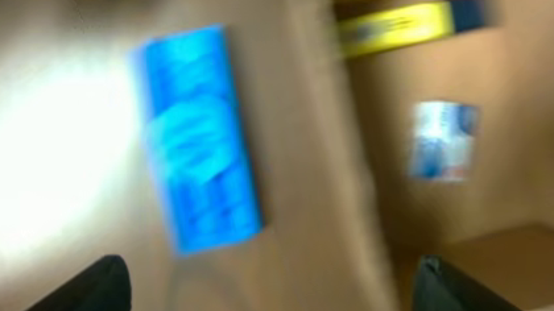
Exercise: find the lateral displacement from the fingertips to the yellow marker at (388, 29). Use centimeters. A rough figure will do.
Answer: Right 8 cm
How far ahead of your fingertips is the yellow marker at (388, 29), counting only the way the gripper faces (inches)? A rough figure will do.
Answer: 9 in
